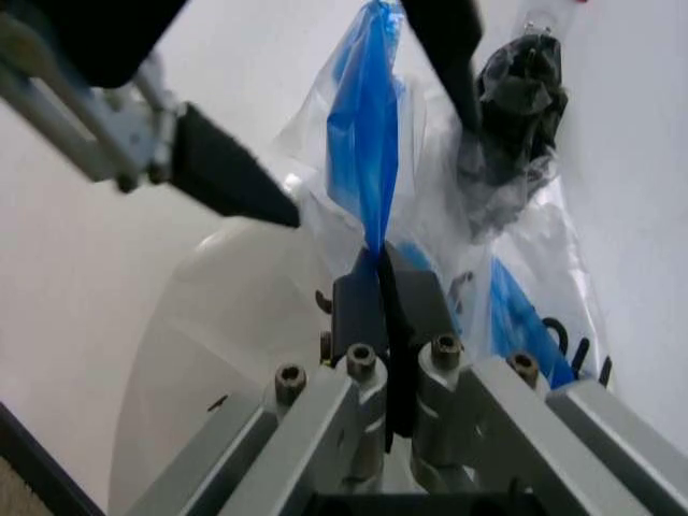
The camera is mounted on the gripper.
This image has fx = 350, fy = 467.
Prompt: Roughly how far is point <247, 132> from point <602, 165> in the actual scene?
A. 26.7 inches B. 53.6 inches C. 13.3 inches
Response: C

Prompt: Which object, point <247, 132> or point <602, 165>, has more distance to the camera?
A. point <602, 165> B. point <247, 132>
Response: B

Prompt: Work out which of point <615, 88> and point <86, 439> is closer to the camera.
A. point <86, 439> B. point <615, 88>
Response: B

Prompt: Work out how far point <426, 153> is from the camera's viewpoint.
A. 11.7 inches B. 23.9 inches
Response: A

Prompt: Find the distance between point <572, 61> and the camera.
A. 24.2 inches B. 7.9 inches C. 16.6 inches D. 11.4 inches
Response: D

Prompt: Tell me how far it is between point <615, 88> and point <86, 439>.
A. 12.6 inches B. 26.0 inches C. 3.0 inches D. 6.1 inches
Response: B

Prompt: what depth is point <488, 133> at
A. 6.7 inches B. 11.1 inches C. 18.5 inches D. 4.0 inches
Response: B

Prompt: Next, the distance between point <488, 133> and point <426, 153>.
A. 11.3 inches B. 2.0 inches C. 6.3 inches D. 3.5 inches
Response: B

